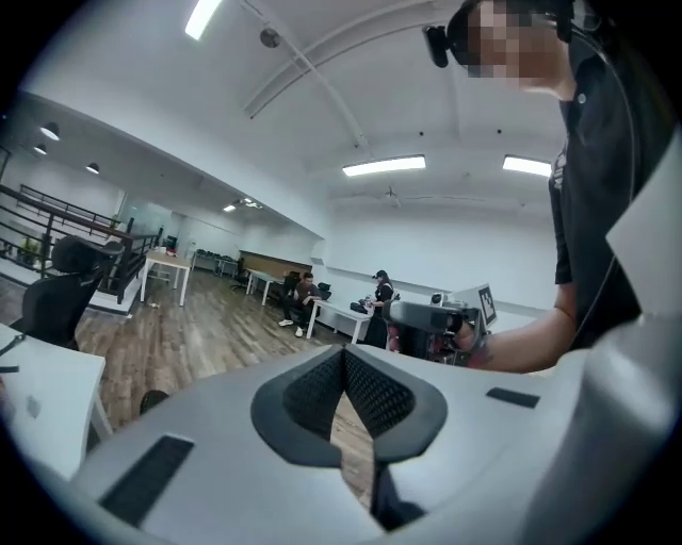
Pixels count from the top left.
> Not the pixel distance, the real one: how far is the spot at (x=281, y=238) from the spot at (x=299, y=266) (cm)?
135.7 cm
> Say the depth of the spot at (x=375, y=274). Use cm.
332.0 cm
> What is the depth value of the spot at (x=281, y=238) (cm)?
511.5 cm
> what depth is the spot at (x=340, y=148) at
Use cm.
243.1 cm
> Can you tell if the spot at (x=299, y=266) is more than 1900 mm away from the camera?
yes
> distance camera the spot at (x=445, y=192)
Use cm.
257.6 cm
